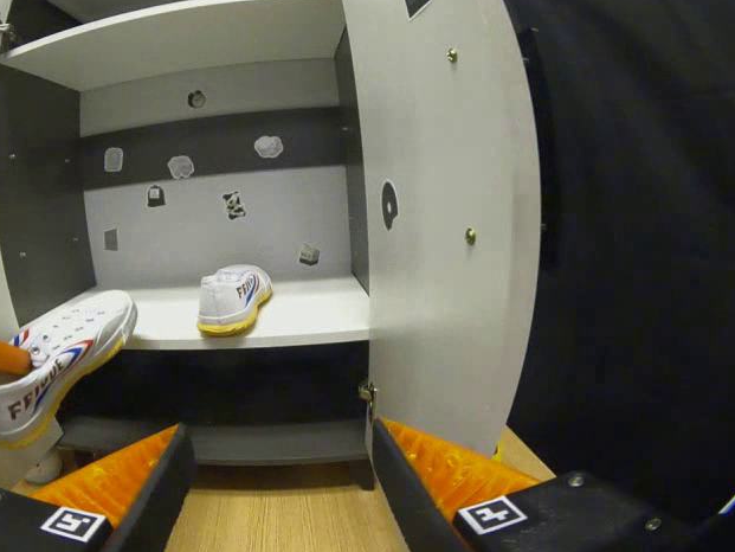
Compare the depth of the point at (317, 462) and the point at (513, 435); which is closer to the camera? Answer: the point at (317, 462)
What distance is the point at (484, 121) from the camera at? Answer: 15.4 cm
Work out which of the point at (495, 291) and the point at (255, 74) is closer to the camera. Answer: the point at (495, 291)
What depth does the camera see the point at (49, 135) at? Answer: 42.1 cm
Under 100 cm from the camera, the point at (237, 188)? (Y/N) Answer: Y
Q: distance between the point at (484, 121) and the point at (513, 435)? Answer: 71.3 cm
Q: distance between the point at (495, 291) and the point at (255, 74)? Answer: 63.5 cm
